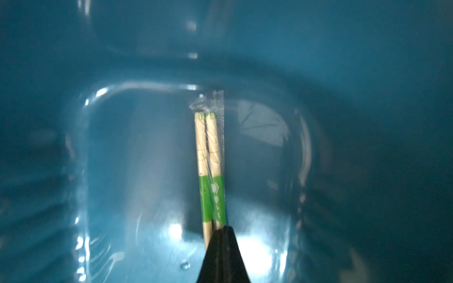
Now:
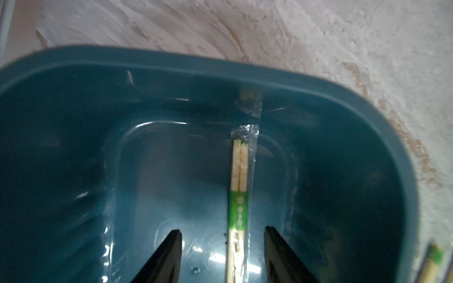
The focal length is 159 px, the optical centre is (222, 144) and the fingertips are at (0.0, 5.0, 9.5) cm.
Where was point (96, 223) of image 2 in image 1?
[63, 215]
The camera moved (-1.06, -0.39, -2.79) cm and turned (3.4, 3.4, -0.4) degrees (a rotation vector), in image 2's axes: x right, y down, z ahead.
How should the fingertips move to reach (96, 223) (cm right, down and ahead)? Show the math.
In image 1: (63, 215)
Lens distortion: small
Corrected for the turn = (63, 215) rotated by (-3.4, -3.4, 0.4) degrees = (37, 231)
Shift in x = 37 - 96 = -59 px
Pixels from centre = 37 - 222 = -185 px
Depth = (focal length * move right - pixels from centre * move ahead) / shift = (159 * (-1.06) - (-185) * (-2.79)) / (-59) = (-168.54 - 516.15) / (-59) = -684.69 / (-59) = 11.6 cm
Right of the camera: about -9.2 cm
Down from the camera: about 5.4 cm
Offset = (right, down, depth) - fingertips = (-9.2, 5.4, 11.6) - (0.0, 5.0, 9.5) = (-9.2, 0.4, 2.1) cm
Would closing now pinch that exact spot? no
